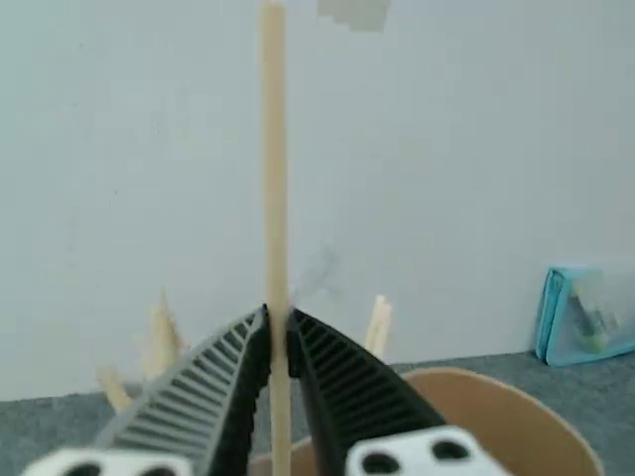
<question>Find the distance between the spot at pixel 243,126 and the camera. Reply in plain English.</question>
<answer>Looks like 13.7 in.</answer>
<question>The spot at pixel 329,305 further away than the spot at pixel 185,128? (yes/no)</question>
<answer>Yes</answer>
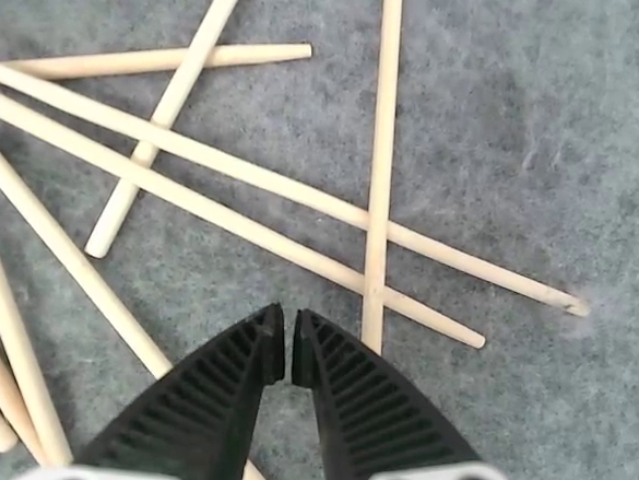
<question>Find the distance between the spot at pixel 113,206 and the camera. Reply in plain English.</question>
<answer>Looks like 5.4 in.</answer>
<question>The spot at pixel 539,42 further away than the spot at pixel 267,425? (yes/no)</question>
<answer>Yes</answer>
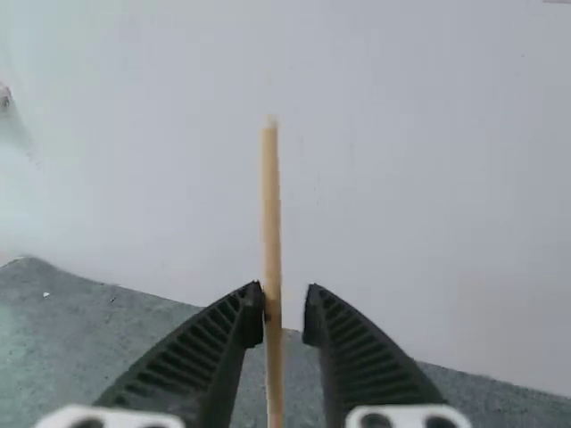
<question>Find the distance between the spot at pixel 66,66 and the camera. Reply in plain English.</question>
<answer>Looks like 16.0 in.</answer>
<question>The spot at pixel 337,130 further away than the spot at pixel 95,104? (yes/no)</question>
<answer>No</answer>
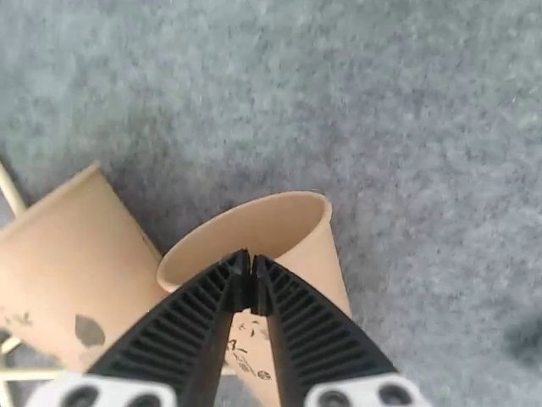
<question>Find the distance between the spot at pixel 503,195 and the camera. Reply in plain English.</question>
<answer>Looks like 7.6 in.</answer>
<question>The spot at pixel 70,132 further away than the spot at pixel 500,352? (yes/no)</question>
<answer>No</answer>
